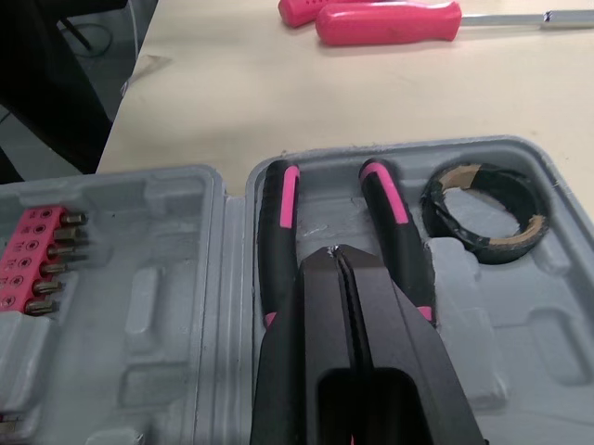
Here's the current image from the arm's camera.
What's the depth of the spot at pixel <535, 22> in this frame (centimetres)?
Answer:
Estimated at 23 cm.
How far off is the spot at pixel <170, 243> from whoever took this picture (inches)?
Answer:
Estimated at 6 in.
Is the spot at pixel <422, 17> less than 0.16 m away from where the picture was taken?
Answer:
no
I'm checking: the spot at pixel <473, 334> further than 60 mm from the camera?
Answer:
yes
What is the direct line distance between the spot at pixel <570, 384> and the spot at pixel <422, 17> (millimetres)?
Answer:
Straight line: 210 mm.
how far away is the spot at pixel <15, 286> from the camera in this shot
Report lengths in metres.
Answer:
About 0.13 m.
